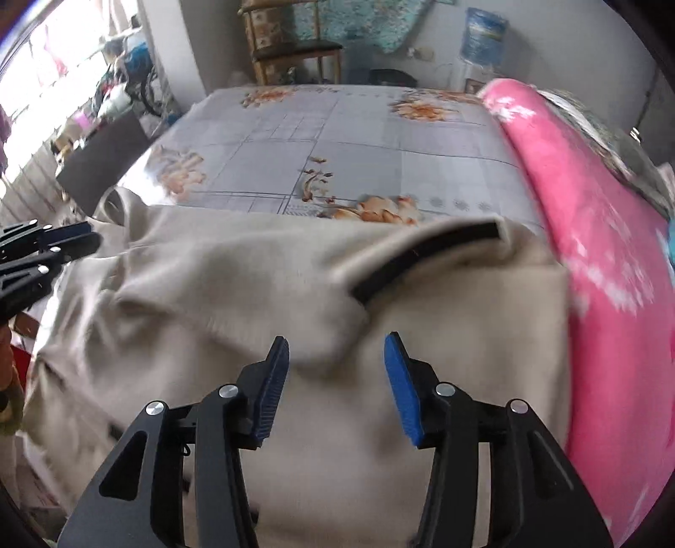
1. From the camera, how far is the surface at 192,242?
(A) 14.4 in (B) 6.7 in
B
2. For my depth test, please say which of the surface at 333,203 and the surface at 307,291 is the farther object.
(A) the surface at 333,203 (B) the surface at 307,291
A
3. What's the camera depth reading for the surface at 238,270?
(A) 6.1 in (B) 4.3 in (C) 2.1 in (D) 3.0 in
A
